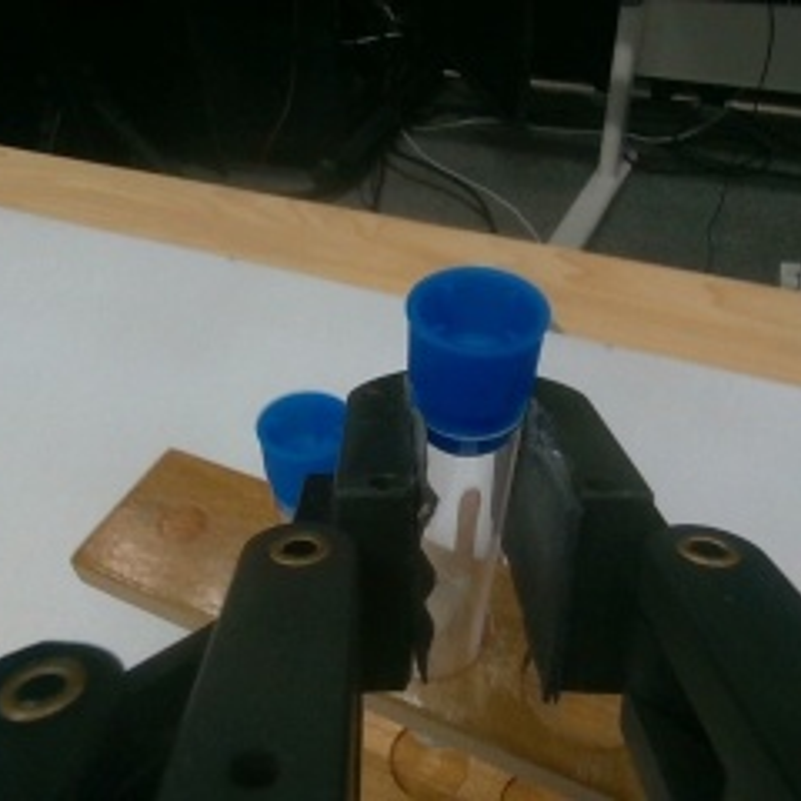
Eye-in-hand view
The actual length of the blue cap located at (x=475, y=308) is close to 2 cm.
The blue cap located at (x=475, y=308) has a depth from the camera of 8 cm.
